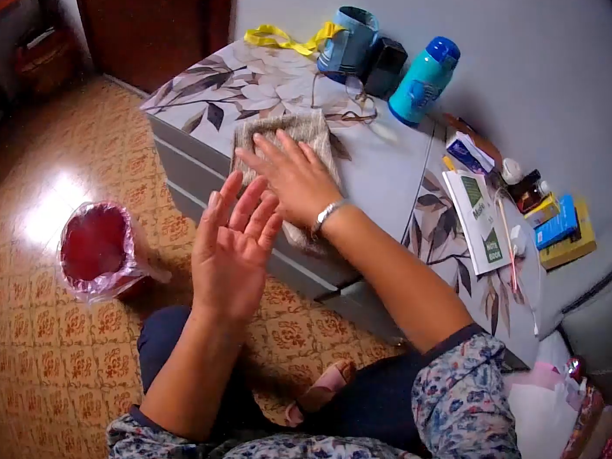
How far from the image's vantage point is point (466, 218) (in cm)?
44.3

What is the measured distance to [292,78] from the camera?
478 mm

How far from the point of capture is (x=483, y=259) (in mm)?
415

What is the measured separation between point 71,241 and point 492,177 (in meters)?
1.057

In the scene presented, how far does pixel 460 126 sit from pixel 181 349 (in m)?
0.671

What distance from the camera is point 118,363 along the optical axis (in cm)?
58.2

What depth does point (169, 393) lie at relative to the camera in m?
0.219

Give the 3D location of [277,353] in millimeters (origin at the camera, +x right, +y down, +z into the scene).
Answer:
(-77, 371, 740)

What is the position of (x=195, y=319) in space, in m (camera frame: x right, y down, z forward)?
(-0.107, 0.089, 0.237)

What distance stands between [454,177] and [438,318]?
1.052 feet

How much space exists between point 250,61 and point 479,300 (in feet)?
2.112

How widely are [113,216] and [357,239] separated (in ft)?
1.894

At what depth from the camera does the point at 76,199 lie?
710mm

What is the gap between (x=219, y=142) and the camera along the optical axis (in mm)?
373

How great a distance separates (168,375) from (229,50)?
24.14 inches

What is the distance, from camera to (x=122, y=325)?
633 mm

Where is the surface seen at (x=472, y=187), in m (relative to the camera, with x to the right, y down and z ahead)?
(0.354, -0.089, 0.480)

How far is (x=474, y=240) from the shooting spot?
1.404ft
